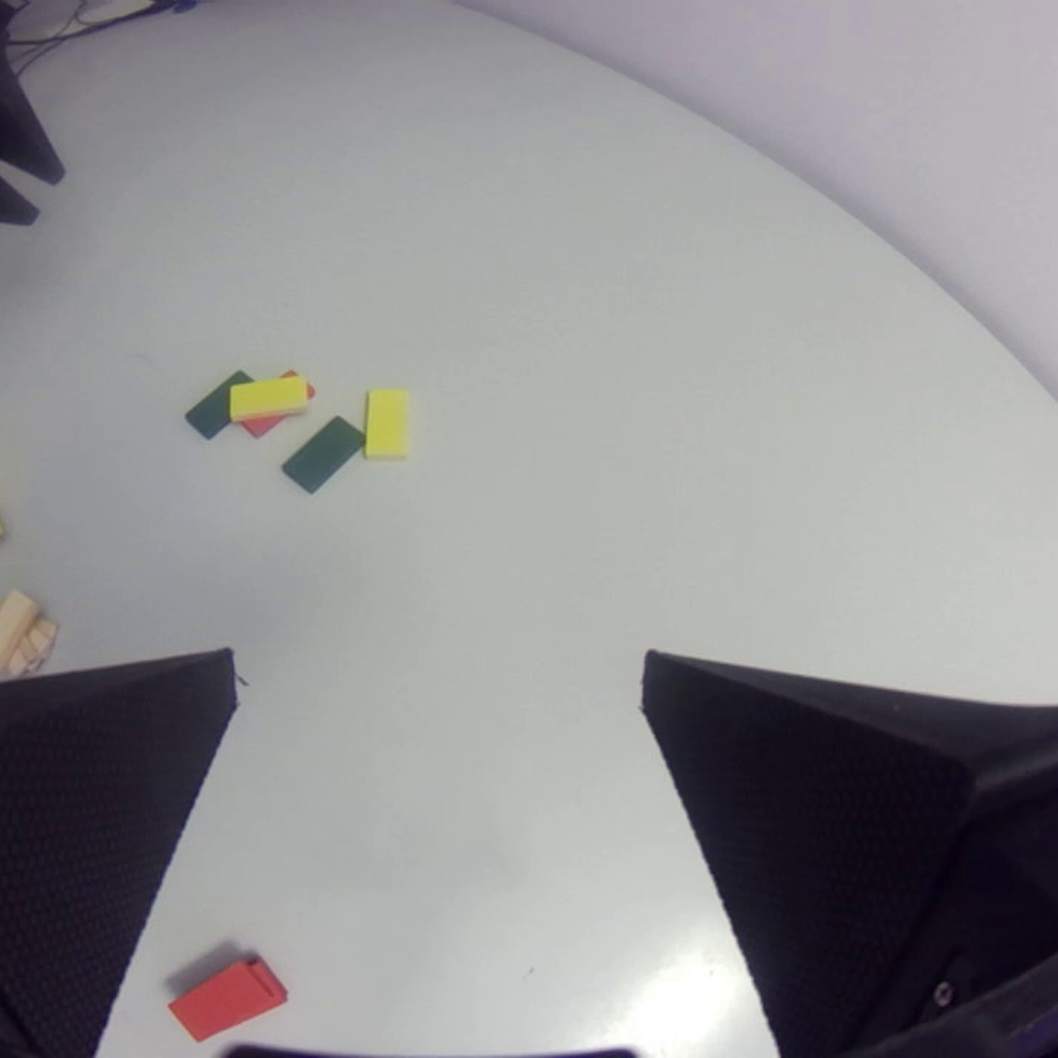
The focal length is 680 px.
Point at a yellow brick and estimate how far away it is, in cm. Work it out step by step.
Position in the image: (268, 398)
Edges: (230, 404), (307, 391)
Apparent size = sqrt((307 - 230)^2 + (404 - 391)^2) = 78 px
Physical size: about 4.3 cm
Distance from the camera = focal length * physical size / apparent size = 680 * 4.3 / 78 = 37.5 cm
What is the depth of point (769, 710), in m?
0.074
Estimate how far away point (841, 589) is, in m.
0.317
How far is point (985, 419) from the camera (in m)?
0.387
